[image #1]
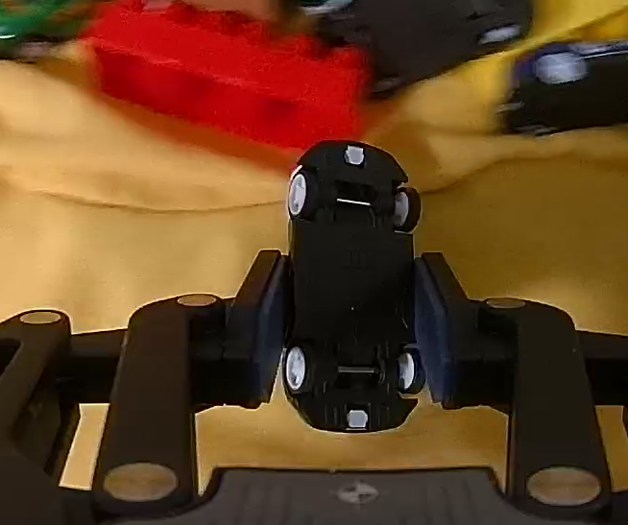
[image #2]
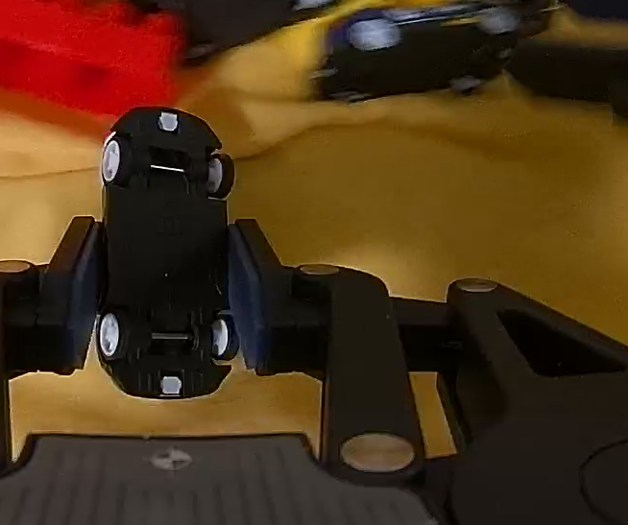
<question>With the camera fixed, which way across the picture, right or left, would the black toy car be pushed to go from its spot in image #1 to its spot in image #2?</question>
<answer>Left</answer>
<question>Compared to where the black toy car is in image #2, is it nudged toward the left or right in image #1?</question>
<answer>Right</answer>
